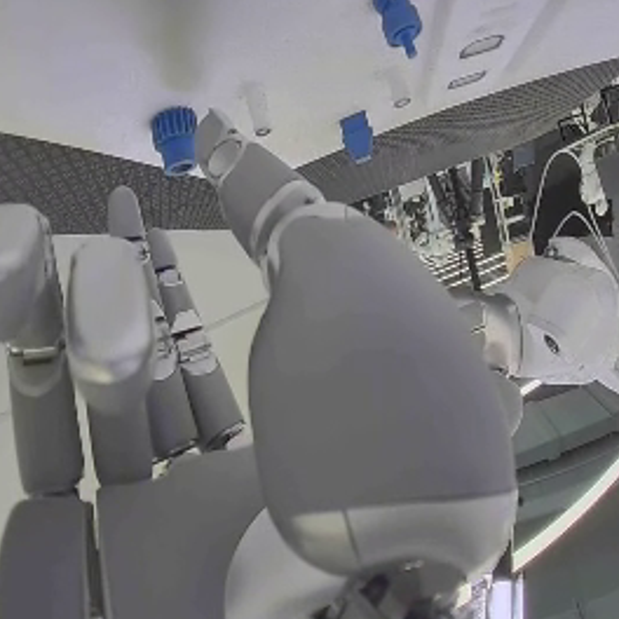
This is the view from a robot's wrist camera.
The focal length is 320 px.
1. Checking: how far is pixel x=1, y=71 from my camera right now? No need to be exact. Tell me briefly.
Somewhere near 0.06 m.
2. What is the depth value of pixel x=240, y=22? No need to be exact. Tell me briefly.
Maybe 0.09 m.
3. What's the range from the camera to pixel x=331, y=76? No need to be exact. Tell me briefly.
Roughly 0.14 m.
4. Need depth of pixel x=33, y=162 from the camera. No need to be exact. Answer in a sentence.
Pixel x=33, y=162 sits about 0.12 m away.
5. How far into the scene is pixel x=514, y=36, counting from the camera? No need to be exact. Answer in a sentence.
The depth is 0.13 m.
6. dist pixel x=33, y=162 to pixel x=315, y=137? No need to be exact. Answer in a sentence.
It comes to 0.19 m.
7. Pixel x=514, y=36 from pixel x=331, y=76, distance? No need to be exact. Tell me briefly.
Estimated: 0.11 m.
8. Let me know whether pixel x=315, y=137 is farther from the camera than 0.38 m. Reply YES or NO.
NO
